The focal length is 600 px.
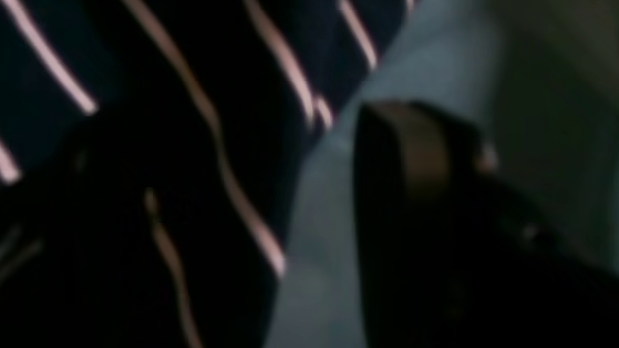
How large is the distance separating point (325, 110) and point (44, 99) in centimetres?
8.3

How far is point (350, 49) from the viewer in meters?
0.195

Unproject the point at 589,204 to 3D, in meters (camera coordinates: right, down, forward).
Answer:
(0.122, 0.014, 0.271)

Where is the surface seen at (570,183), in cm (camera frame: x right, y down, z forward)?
(11.2, 0.5, 26.6)

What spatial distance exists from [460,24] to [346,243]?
10.4cm

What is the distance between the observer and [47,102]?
0.484 feet

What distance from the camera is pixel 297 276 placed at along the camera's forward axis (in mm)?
188

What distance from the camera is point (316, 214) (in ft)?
0.638

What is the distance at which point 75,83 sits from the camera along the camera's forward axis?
0.152 m

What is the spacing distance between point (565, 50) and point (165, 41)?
0.194 metres

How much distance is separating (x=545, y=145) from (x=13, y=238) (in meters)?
0.230

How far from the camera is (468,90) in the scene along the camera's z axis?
0.241 m

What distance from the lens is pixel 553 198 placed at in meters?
0.259

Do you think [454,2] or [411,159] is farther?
[454,2]

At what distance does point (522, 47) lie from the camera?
26.3 cm

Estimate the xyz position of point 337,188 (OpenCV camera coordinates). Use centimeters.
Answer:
(0.9, 0.5, 20.0)

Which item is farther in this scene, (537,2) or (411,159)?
(537,2)

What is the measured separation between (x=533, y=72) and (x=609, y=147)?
2.23 inches

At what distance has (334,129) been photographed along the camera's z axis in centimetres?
20.2

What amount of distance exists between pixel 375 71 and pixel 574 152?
109 mm

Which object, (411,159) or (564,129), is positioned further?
(564,129)
